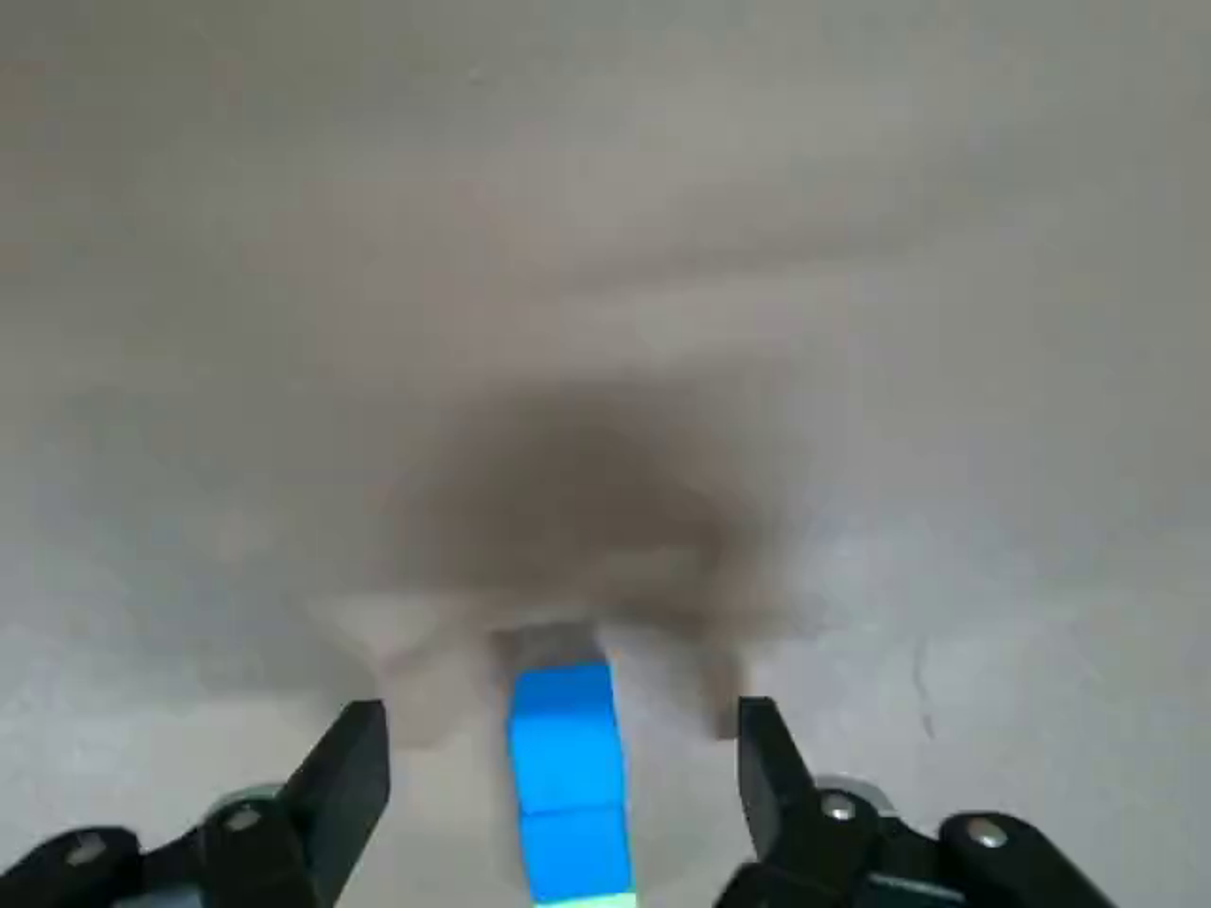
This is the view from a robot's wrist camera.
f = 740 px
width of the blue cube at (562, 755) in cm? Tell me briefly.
Looks like 2.0 cm.
